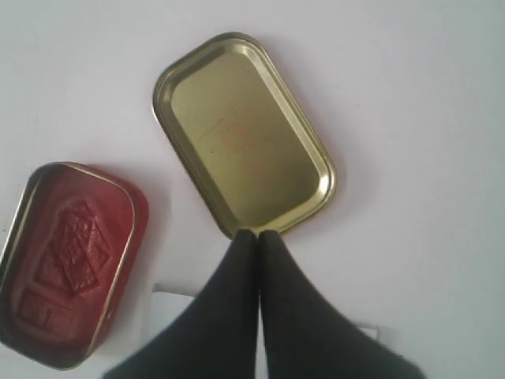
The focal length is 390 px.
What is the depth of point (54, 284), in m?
0.270
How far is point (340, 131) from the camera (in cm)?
26.6
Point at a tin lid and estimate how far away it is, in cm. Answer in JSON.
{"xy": [241, 134], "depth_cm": 27.2}
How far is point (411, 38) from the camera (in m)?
0.263
